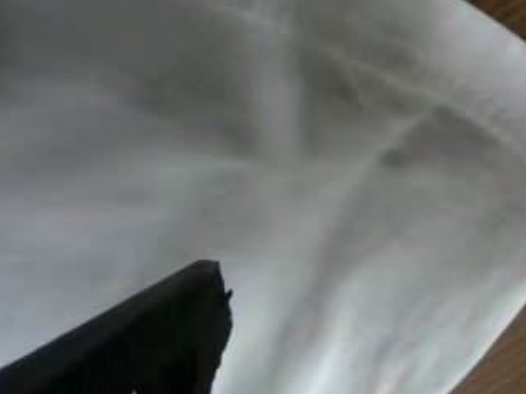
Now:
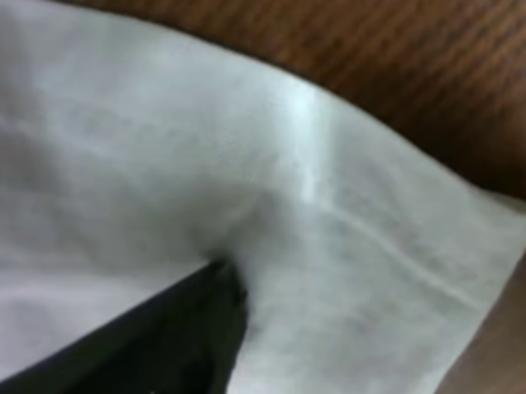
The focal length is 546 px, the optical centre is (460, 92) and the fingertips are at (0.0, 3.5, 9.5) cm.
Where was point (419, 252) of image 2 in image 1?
out of view
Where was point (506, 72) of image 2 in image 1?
out of view
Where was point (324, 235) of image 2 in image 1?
[477, 145]
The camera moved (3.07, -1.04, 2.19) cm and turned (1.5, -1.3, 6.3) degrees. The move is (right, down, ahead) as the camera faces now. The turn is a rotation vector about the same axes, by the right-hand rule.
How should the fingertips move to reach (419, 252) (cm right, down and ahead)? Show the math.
Same point in image 1: out of view, so can't triangulate
Estimated depth ≈ 9.7 cm
Right of the camera = (x - centre x) · depth / focal length = (419 - 460) · 9.7 / 546 = -0.7 cm
Down from the camera = (y - centre y) · depth / focal length = (252 - 92) · 9.7 / 546 = 2.8 cm
From the fingertips = (right, down, depth) - fingertips = (-0.7, 2.8, 9.7) - (0.0, 3.5, 9.5) = (-0.7, -0.7, 0.2) cm
Between the fingers? yes
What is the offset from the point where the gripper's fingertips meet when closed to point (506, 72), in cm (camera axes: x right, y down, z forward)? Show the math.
Same point in image 1: out of view, so can't triangulate
Estimated depth ≈ 8.8 cm
Right of the camera = (x - centre x) · depth / focal length = (506 - 460) · 8.8 / 546 = 0.7 cm
Down from the camera = (y - centre y) · depth / focal length = (72 - 92) · 8.8 / 546 = -0.3 cm
From the fingertips = (right, down, depth) - fingertips = (0.7, -0.3, 8.8) - (0.0, 3.5, 9.5) = (0.7, -3.8, -0.7) cm
Between the fingers? no
